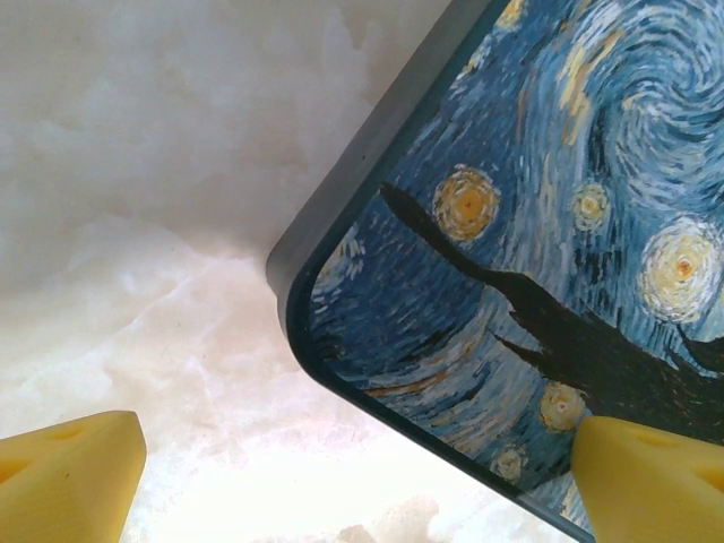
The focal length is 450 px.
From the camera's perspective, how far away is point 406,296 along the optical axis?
77 mm

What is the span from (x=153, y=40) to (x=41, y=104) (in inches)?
1.42

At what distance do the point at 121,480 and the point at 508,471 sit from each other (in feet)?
0.253

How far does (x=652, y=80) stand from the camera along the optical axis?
0.282 ft

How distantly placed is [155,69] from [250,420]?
0.372ft

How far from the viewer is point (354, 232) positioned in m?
0.074

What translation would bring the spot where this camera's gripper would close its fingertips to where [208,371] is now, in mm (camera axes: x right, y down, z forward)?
(-48, -3, 50)

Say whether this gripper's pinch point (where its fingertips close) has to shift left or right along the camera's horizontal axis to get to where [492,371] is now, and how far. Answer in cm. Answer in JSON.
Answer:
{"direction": "right", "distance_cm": 2.6}

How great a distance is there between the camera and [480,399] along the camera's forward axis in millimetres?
85

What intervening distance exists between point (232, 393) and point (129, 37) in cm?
11.2

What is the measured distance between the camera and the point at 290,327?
0.074 meters

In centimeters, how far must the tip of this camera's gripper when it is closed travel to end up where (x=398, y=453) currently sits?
8.0

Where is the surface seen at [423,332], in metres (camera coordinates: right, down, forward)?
(0.012, 0.010, 0.079)

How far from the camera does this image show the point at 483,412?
8.5cm

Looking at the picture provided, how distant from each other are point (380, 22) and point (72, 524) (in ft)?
0.507

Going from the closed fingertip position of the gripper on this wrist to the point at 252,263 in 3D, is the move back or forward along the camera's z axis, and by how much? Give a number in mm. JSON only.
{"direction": "forward", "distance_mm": 50}

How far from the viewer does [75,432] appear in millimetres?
80

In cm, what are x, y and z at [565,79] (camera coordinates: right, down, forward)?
(3.9, -3.6, 8.1)

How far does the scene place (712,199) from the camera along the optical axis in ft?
0.306

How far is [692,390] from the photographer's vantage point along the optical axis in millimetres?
98

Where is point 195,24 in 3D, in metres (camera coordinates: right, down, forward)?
(-0.047, -0.075, 0.131)

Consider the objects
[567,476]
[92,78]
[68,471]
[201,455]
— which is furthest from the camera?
[201,455]

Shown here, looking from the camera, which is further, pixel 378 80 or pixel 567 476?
pixel 378 80

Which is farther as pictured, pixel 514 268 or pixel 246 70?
pixel 246 70

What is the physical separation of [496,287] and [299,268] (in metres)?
0.036

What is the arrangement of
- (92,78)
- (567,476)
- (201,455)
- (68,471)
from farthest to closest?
(201,455) → (92,78) → (567,476) → (68,471)
